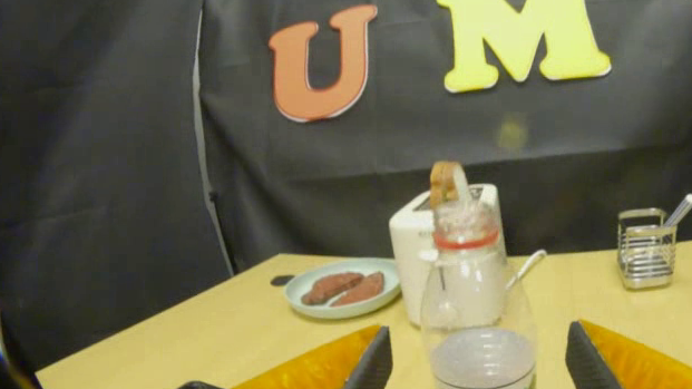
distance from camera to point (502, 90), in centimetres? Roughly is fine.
65 cm
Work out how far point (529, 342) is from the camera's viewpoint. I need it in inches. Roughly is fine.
6 in
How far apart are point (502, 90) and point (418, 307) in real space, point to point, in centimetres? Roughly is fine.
50 cm
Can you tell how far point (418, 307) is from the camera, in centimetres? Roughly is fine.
43 cm
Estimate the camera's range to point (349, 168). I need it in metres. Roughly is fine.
0.85 m
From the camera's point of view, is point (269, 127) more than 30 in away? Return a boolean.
true
